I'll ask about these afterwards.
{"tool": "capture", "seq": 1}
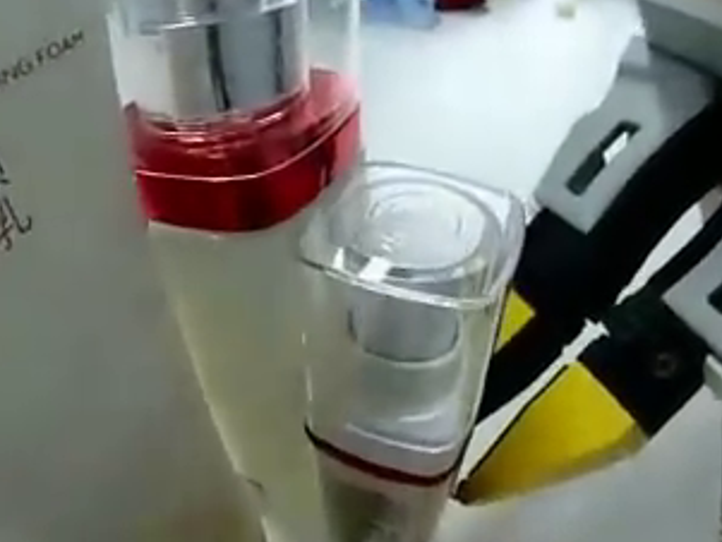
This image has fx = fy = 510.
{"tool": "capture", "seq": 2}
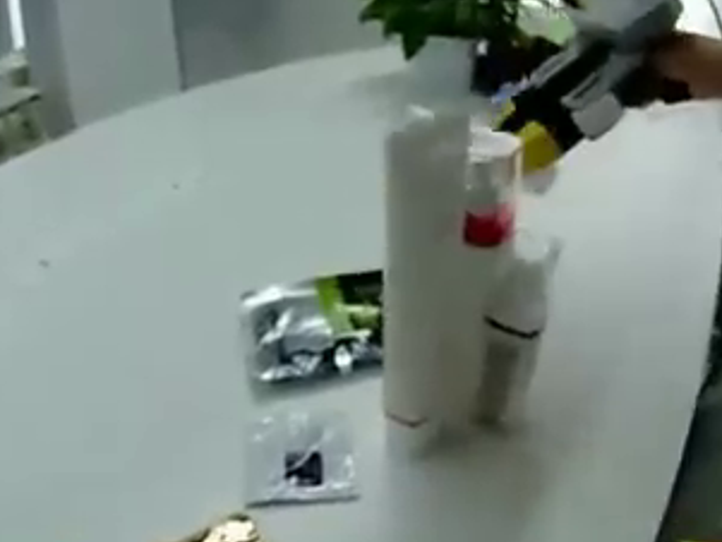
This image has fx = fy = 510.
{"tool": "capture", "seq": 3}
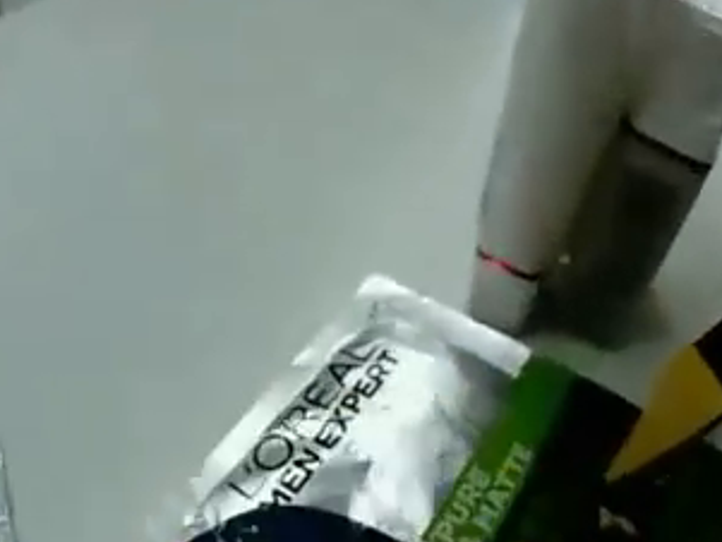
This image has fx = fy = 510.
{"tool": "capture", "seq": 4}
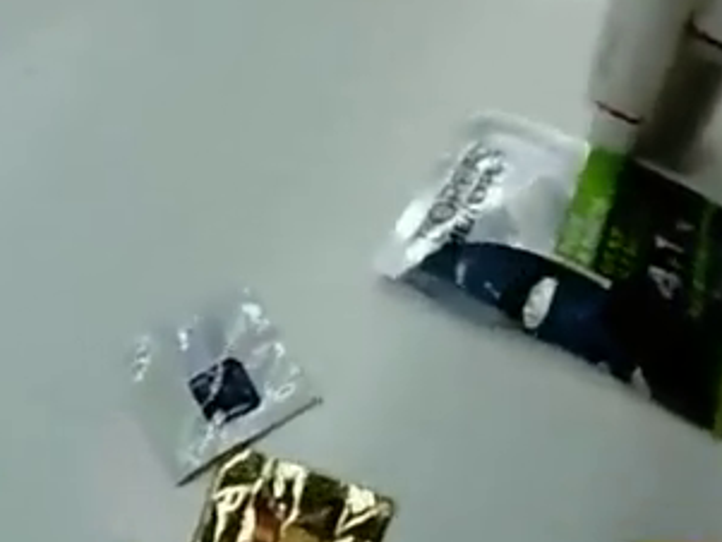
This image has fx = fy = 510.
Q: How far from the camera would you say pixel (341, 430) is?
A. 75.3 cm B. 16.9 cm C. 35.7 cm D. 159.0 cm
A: B
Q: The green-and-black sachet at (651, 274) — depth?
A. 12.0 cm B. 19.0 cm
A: B
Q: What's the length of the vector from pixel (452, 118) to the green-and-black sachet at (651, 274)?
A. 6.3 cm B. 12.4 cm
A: B
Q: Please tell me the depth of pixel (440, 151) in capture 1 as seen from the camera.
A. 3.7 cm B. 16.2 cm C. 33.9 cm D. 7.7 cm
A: C
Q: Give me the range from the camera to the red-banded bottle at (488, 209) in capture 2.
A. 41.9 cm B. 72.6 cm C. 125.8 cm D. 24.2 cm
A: D
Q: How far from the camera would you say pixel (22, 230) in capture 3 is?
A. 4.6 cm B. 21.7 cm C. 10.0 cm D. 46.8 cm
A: B
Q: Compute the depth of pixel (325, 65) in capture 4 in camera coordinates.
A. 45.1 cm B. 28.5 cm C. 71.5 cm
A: B
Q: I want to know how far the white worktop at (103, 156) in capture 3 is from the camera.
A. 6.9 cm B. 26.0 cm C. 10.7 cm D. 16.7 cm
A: B
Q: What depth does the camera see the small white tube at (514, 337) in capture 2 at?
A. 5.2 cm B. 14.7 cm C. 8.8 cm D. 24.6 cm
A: D
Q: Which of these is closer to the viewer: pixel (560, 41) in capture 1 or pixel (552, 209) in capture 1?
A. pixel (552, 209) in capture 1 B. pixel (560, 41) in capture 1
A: A
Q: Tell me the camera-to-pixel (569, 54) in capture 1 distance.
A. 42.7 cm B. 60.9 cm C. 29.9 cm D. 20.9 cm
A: B
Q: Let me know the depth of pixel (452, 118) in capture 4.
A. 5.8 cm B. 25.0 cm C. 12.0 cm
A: B
